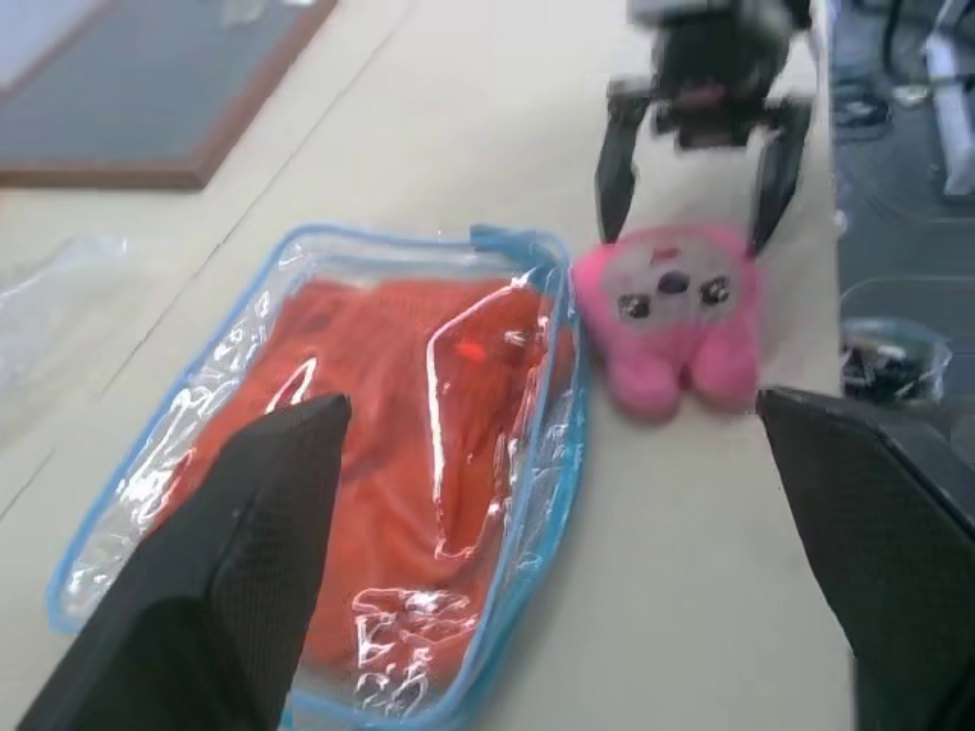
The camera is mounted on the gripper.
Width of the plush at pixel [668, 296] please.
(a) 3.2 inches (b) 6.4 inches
a

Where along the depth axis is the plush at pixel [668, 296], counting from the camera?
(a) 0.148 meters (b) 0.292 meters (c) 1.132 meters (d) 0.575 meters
b

